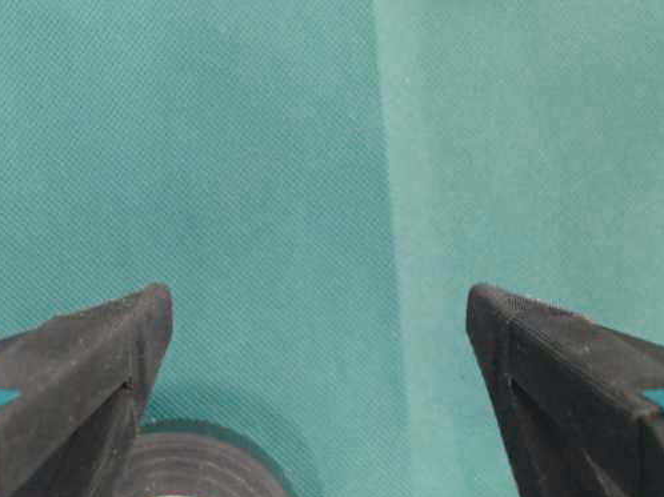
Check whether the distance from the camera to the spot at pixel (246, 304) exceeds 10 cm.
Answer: yes
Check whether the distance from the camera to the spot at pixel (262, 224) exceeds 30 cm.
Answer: no
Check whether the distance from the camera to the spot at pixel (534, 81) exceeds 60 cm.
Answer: no
